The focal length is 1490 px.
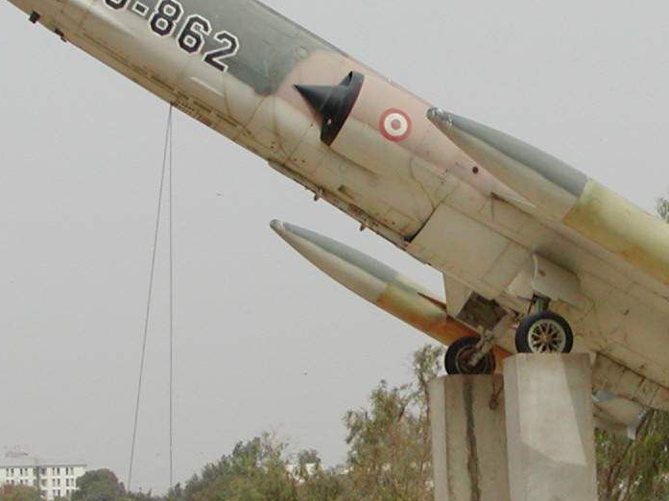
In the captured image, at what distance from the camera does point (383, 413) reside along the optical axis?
128 ft

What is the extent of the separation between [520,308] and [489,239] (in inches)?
40.3

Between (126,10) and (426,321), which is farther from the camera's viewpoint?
(426,321)

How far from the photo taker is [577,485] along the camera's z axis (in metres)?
15.3

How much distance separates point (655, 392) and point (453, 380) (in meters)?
2.36

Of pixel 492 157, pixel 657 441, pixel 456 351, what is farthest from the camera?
pixel 657 441

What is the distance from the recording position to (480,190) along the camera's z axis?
1549 cm

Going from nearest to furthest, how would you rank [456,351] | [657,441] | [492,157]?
[492,157] → [456,351] → [657,441]

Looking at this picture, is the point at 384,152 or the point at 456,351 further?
the point at 456,351

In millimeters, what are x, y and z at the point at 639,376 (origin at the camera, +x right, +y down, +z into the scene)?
(3524, 1460, 17093)

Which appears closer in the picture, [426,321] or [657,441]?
[426,321]

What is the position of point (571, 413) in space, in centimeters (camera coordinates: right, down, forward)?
(246, 169, 1541)

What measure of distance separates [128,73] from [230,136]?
1.24 metres

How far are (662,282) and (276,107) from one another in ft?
14.1

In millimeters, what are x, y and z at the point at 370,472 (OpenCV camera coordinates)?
(977, 6030, 40717)

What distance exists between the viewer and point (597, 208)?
1433 centimetres

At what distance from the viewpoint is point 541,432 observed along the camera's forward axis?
15.3 m

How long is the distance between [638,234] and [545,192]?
3.52ft

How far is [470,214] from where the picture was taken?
15.6 metres

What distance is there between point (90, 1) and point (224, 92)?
5.31ft

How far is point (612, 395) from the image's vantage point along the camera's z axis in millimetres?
18497

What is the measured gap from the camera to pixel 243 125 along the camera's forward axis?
50.8 ft

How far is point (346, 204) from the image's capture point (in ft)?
52.6
